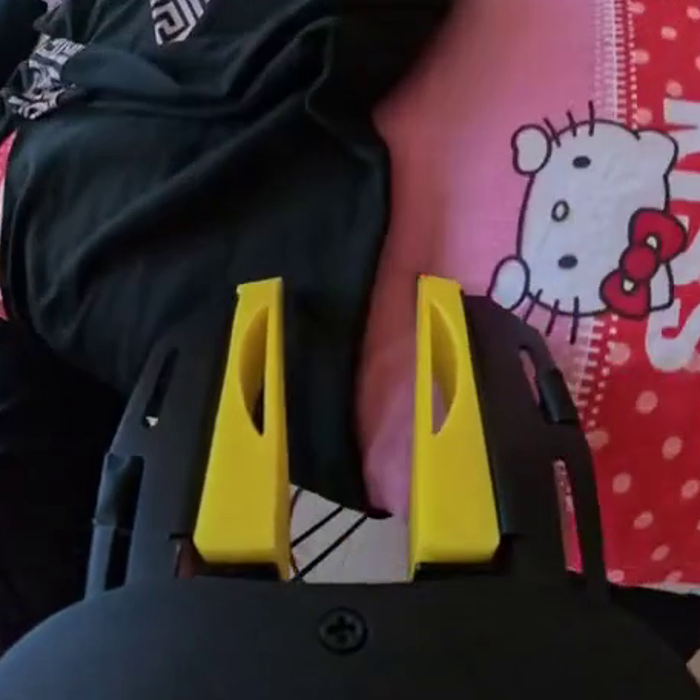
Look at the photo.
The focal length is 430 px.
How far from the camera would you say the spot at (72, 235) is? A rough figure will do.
10in from the camera.

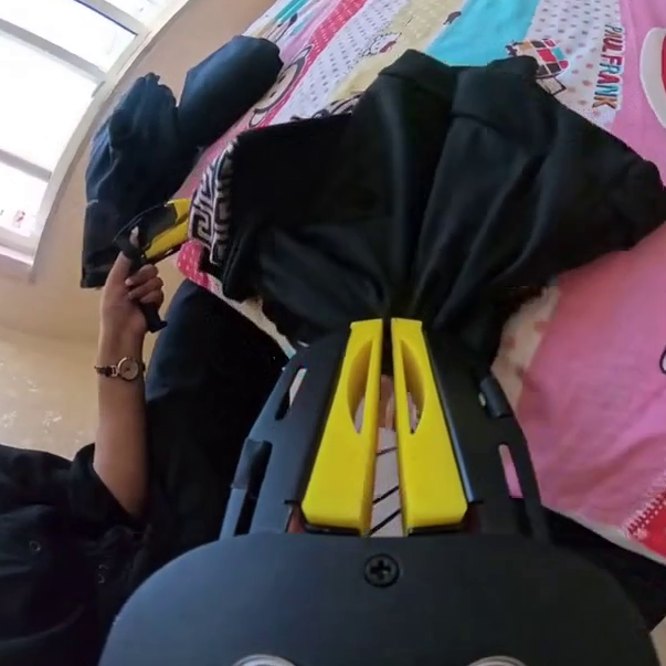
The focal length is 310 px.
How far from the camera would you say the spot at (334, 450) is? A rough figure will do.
3in from the camera.

